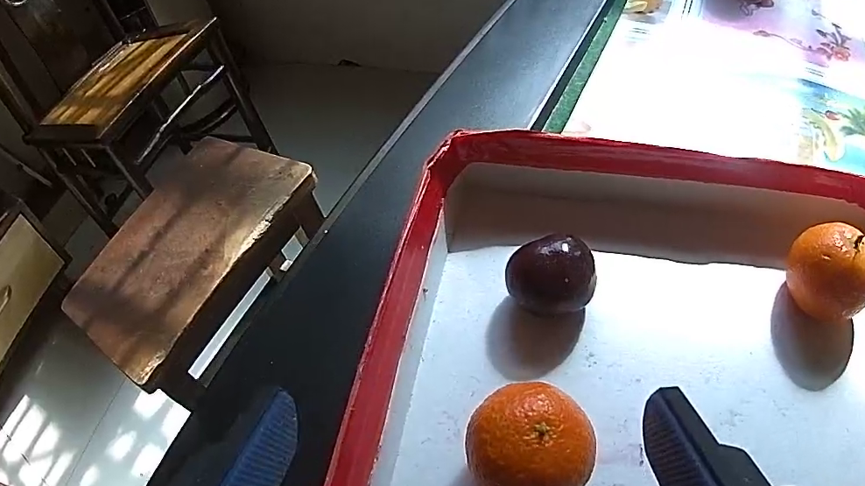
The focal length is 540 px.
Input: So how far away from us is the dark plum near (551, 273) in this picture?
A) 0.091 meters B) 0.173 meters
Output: B
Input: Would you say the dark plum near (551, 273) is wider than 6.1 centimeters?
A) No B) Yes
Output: A
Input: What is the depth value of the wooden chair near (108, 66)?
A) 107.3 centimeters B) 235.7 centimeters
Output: A
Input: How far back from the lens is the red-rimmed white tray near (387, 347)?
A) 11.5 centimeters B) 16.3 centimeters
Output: B
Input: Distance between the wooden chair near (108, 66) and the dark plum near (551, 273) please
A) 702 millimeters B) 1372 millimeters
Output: B
